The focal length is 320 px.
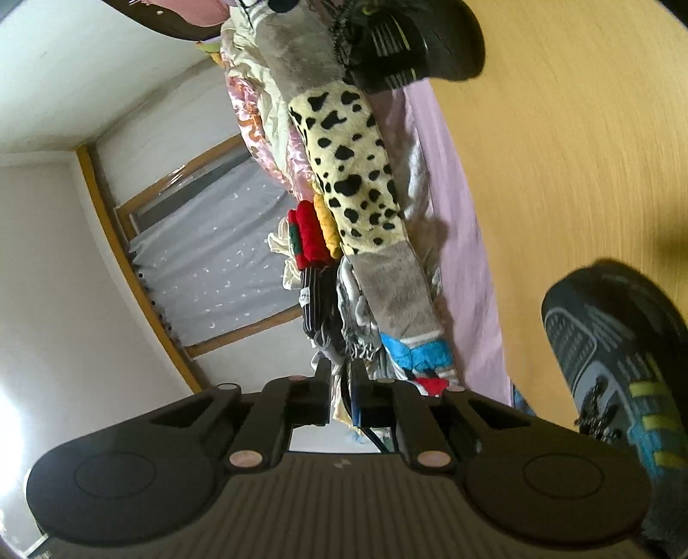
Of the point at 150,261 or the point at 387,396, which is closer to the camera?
the point at 387,396

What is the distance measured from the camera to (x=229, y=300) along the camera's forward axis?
2.565 metres

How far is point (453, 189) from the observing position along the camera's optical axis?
449 mm

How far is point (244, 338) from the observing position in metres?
2.725

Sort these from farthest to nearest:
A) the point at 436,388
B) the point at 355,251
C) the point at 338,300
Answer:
the point at 338,300
the point at 436,388
the point at 355,251

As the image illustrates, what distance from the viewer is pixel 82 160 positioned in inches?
77.28

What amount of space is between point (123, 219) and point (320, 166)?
269.3 cm

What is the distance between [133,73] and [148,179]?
3.169 feet

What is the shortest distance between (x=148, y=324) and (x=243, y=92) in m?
2.138

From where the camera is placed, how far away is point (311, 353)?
279.9 cm

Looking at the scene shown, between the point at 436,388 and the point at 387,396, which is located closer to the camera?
the point at 387,396

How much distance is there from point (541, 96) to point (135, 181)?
115.82 inches

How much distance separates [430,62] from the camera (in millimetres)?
219

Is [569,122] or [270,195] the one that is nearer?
[569,122]

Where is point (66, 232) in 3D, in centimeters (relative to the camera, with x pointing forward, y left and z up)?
(185.4, 220.6, 47.1)

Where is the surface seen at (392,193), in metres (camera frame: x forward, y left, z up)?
(0.485, -0.084, 0.154)

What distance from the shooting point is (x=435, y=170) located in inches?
17.90

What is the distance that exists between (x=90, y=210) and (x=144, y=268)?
2.517 ft

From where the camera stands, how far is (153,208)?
7.806ft

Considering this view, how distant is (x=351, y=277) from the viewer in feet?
2.526

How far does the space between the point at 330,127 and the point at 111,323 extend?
100.75 inches

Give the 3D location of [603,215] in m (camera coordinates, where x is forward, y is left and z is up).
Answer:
(0.162, -0.183, 0.052)

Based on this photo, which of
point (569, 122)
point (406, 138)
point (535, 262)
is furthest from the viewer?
point (406, 138)
